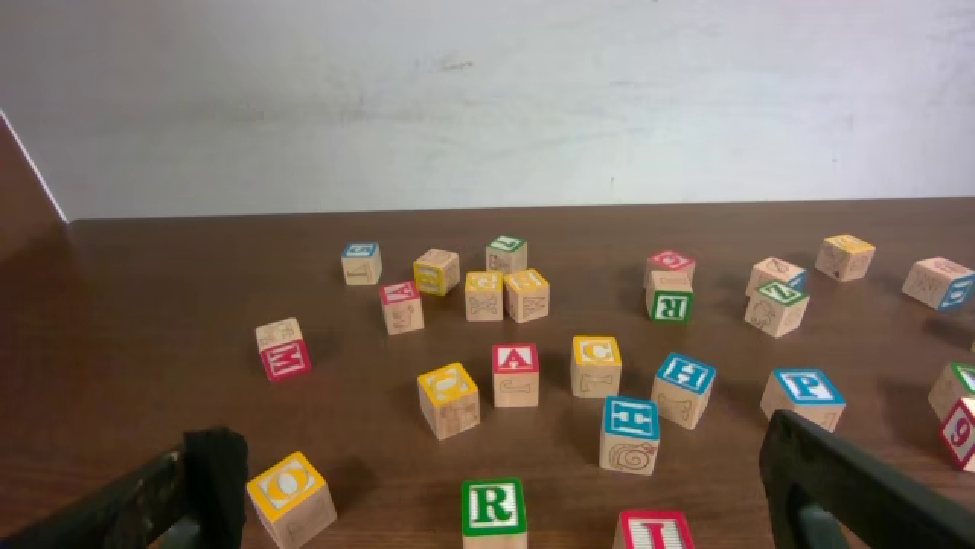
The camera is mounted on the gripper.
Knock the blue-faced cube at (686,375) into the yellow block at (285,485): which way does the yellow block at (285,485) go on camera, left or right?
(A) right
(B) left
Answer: (B) left
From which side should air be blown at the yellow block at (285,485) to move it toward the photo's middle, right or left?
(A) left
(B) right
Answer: (A) left
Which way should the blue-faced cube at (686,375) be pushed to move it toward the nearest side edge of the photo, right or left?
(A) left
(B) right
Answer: (B) right
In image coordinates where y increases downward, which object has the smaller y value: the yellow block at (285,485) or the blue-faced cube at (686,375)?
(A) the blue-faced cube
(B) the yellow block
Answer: (A) the blue-faced cube
